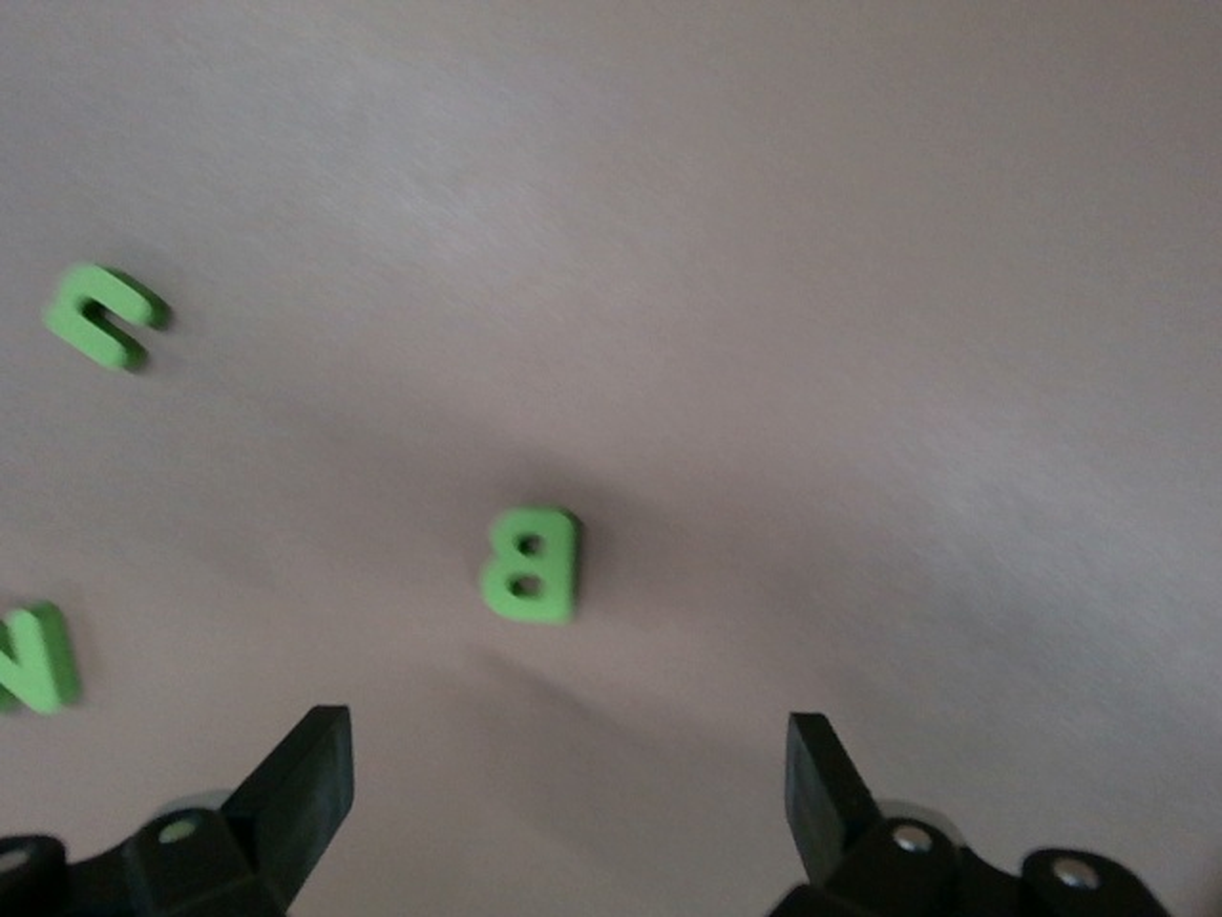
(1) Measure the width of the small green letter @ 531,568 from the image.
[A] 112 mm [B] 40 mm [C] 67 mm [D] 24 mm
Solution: [D]
